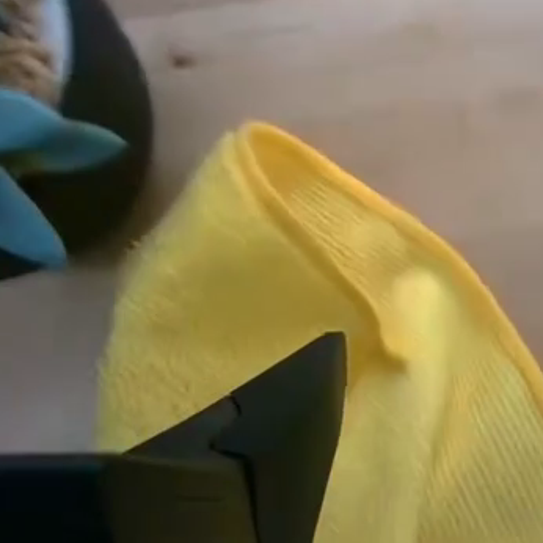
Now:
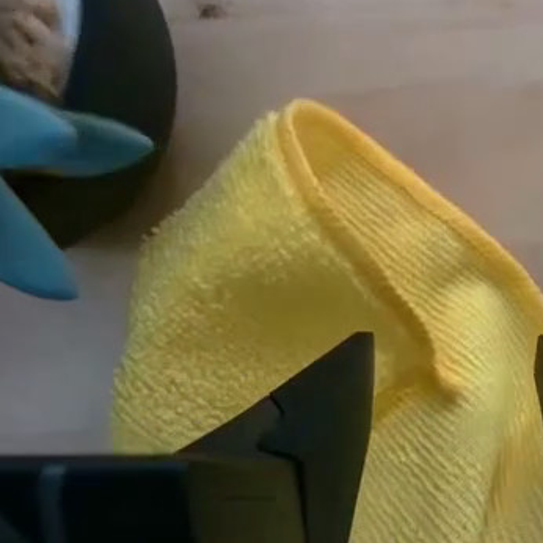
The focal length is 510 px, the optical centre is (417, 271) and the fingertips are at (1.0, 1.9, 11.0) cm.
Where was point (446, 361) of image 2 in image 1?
[393, 335]
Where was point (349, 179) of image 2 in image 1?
[301, 189]
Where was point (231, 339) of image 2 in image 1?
[204, 329]
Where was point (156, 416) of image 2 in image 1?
[137, 402]
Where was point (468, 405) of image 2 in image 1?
[414, 373]
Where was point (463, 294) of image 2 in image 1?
[408, 280]
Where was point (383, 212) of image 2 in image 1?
[333, 214]
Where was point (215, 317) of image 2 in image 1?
[190, 309]
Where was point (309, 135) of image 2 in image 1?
[263, 150]
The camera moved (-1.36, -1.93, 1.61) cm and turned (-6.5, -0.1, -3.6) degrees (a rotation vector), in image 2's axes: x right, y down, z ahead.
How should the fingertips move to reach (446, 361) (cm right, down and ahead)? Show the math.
Match in image 1: (393, 335)
Lens distortion: small
Without the rotation = (393, 335) rotated by (6.5, 0.1, 3.6) degrees = (392, 275)
Shift in y = 275 - 361 = -86 px
Pixels from centre = 275 - 271 = 4 px
Depth = (focal length * move down - pixels from centre * move ahead) / shift = (510 * (-1.93) - 4 * 1.61) / (-86) = (-984.3 - 6.44) / (-86) = -990.74 / (-86) = 11.5 cm
Right of the camera = (x - centre x) * depth / focal length = (446 - 417) * 11.5 / 510 = 0.7 cm
Down from the camera = (y - centre y) * depth / focal length = (361 - 271) * 11.5 / 510 = 2.0 cm
From the fingertips = (right, down, depth) - fingertips = (0.7, 2.0, 11.5) - (1.0, 1.9, 11.0) = (-0.3, 0.1, 0.5) cm
Would the fingertips close on that exact spot? yes
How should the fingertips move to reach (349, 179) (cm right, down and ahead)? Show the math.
Match in image 1: (301, 189)
Lens distortion: small
Without the rotation = (301, 189) rotated by (6.5, 0.1, 3.6) degrees = (306, 121)
Shift in y = 121 - 179 = -58 px
Pixels from centre = 121 - 271 = -150 px
Depth = (focal length * move down - pixels from centre * move ahead) / shift = (510 * (-1.93) - (-150) * 1.61) / (-58) = (-984.3 - (-241.5)) / (-58) = -742.8 / (-58) = 12.8 cm
Right of the camera = (x - centre x) * depth / focal length = (349 - 417) * 12.8 / 510 = -1.7 cm
Down from the camera = (y - centre y) * depth / focal length = (179 - 271) * 12.8 / 510 = -2.3 cm
From the fingertips = (right, down, depth) - fingertips = (-1.7, -2.3, 12.8) - (1.0, 1.9, 11.0) = (-2.7, -4.2, 1.8) cm
Would the fingertips close on that exact spot? no
